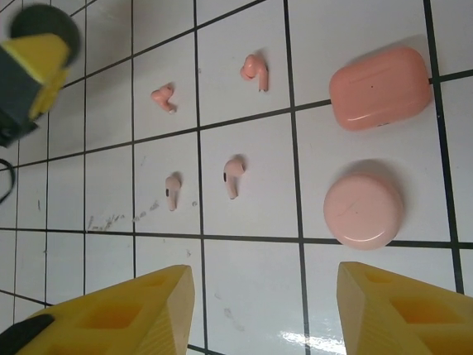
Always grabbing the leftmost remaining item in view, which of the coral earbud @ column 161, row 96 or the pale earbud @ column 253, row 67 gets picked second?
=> the pale earbud
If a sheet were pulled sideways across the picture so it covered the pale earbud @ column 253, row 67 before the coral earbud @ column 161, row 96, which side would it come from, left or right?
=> right
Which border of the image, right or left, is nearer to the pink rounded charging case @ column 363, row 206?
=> right
